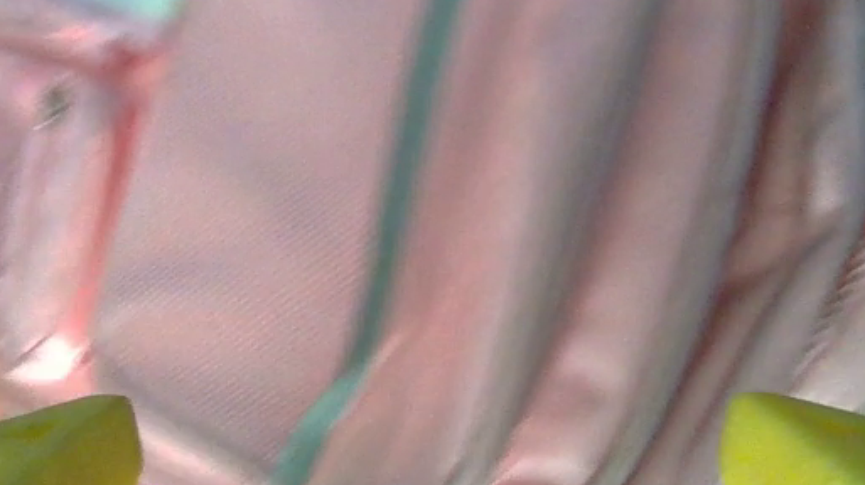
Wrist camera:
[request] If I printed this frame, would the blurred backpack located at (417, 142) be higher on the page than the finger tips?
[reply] Yes.
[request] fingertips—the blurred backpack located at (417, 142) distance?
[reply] Roughly 3.8 inches.
